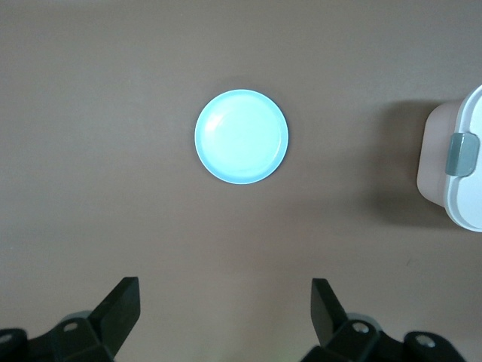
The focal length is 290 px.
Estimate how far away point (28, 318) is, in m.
0.68
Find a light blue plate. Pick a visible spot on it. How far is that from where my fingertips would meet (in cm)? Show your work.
Where the fingertips would meet: pixel (225, 294), depth: about 16.4 cm
Light blue plate: pixel (242, 130), depth: about 58.8 cm
Ahead = object depth - fingertip depth = 58.8 - 16.4 = 42.4 cm
Right of the fingertips: about 0.8 cm
Down from the fingertips: about -17.1 cm
Distance = sqrt(ahead^2 + right^2 + down^2) = sqrt(42.4^2 + 0.8^2 + (-17.1)^2) = 45.7 cm
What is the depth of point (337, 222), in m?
0.62
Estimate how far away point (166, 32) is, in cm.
56.7
